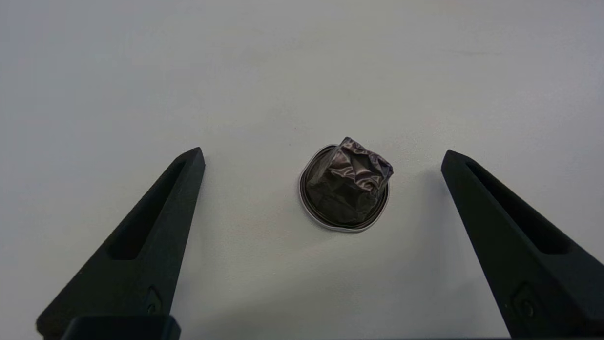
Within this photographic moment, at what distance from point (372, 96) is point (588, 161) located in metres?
0.100

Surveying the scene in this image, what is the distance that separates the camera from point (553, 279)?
6.6cm

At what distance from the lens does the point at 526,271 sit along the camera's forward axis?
0.074 metres

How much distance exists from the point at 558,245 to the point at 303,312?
7.9cm

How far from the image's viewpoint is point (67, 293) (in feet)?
0.210

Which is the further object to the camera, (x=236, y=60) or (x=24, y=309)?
(x=236, y=60)

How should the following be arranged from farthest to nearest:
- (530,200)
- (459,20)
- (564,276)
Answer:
(459,20), (530,200), (564,276)

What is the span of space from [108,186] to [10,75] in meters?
0.068

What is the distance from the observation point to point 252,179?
12.6cm

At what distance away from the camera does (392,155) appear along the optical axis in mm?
133

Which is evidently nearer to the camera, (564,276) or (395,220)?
(564,276)

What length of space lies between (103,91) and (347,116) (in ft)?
0.345

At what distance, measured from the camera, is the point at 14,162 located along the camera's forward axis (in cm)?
12.2

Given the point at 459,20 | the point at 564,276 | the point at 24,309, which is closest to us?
the point at 564,276

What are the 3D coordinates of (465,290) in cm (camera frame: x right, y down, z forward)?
(6.2, 4.6, 11.7)

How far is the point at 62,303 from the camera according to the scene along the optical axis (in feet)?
0.204

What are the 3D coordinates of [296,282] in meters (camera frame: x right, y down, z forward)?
(-0.002, 0.041, 0.115)

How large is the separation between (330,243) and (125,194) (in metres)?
0.081

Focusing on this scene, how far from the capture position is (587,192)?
0.133 meters

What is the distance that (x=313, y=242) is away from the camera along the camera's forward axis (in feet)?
0.393

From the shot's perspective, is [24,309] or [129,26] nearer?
[24,309]

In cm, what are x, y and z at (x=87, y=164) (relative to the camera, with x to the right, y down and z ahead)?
(-8.4, -0.2, 12.4)
